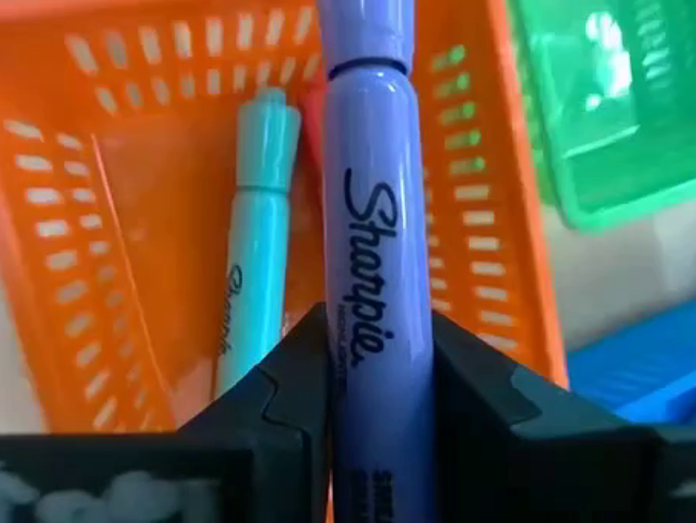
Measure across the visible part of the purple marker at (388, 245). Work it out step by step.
Actual span ≈ 1.6 cm
Edge pixels: (326, 249), (425, 244)
Apparent span = √((425 − 326)² + (249 − 244)²) = 99 px
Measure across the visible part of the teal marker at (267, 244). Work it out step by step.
Actual span ≈ 1.6 cm
Edge pixels: (231, 241), (289, 246)
Apparent span = √((289 − 231)² + (246 − 241)²) = 58 px
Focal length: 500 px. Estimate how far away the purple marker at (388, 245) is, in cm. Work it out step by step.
Distance = focal length × actual span ÷ apparent span = 500 × 1.6 ÷ 99 = 8.1 cm
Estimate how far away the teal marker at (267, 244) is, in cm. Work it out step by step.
Distance = focal length × actual span ÷ apparent span = 500 × 1.6 ÷ 58 = 13.8 cm
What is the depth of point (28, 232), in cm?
9.5
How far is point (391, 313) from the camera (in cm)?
7.6
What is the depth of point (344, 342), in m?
0.08
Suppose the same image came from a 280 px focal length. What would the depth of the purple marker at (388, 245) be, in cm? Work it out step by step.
Distance = focal length × actual span ÷ apparent span = 280 × 1.6 ÷ 99 = 4.5 cm
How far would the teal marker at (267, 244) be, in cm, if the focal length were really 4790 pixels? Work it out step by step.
Distance = focal length × actual span ÷ apparent span = 4790 × 1.6 ÷ 58 = 132.1 cm
